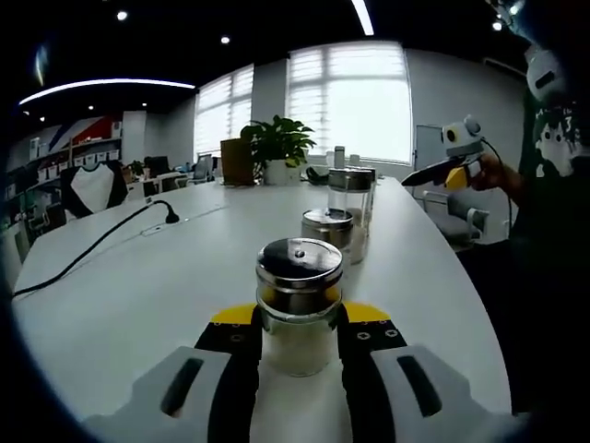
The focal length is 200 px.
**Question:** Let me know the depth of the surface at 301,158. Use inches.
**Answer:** The depth is 42.0 in.

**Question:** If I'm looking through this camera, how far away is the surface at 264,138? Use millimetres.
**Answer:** It's roughly 894 mm from the lens.

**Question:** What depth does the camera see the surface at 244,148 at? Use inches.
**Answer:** The camera is 35.1 in from the surface at 244,148.

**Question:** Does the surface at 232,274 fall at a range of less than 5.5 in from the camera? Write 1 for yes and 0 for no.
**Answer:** 0

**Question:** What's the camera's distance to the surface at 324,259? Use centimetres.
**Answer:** The camera is 8.9 cm from the surface at 324,259.

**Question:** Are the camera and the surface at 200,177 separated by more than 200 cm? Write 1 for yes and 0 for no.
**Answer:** 1

